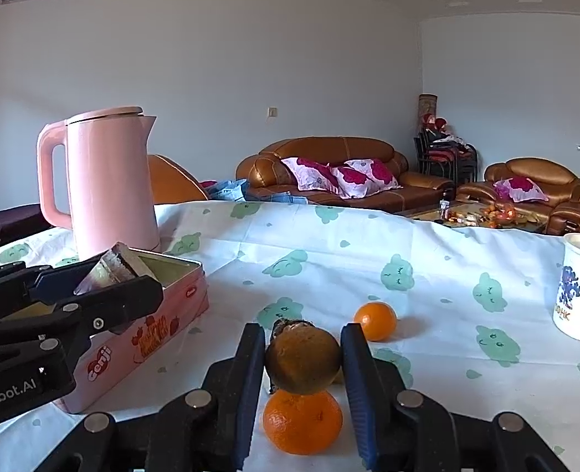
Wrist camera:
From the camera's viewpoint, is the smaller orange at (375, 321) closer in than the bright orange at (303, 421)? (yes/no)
No
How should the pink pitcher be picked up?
Upright, by its side handle
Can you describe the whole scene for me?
A black gripper reaches over a table covered with a white cloth printed with green leaf shapes, with round fruit between and near its fingers. A pink pitcher and a pink box with a white tissue are on the left, and part of a patterned white cup shows at the right edge. Behind the table are brown sofas with pink and white cushions against a plain pale wall.
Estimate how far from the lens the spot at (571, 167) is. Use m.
About 2.88 m
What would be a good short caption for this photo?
Black gripper at a fruit-topped table
